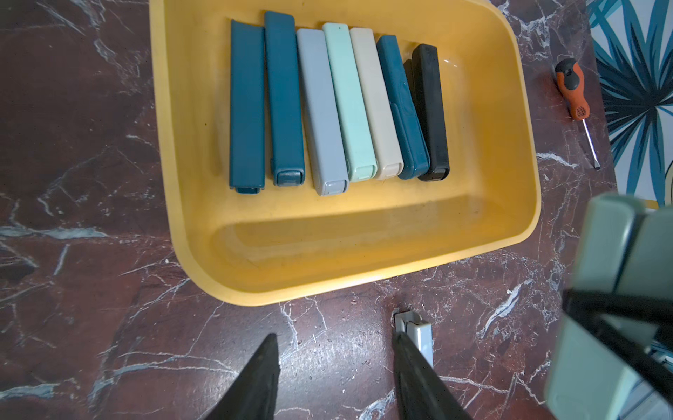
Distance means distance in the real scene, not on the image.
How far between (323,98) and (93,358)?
26.3cm

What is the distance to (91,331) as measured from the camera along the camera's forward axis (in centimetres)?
17.5

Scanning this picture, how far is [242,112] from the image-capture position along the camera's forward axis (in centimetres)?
19.1

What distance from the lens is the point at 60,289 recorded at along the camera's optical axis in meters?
0.171

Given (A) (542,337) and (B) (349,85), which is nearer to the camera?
(B) (349,85)

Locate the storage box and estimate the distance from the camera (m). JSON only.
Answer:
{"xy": [328, 247], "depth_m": 0.237}

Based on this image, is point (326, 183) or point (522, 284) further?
point (522, 284)

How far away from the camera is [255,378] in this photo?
69 millimetres

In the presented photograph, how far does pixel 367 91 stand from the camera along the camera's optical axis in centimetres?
23.2

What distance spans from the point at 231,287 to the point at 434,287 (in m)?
0.239

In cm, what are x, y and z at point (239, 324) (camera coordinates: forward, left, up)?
(21.1, 8.5, -9.7)

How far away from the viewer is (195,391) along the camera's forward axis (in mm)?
195

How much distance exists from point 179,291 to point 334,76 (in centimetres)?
22.5

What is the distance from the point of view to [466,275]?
1.017 ft

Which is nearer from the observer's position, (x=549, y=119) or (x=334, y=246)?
(x=334, y=246)

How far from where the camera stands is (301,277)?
0.176m

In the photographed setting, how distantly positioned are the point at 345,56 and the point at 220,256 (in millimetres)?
204

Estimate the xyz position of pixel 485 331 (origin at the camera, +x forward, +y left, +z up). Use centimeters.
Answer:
(31.3, -19.9, -15.3)
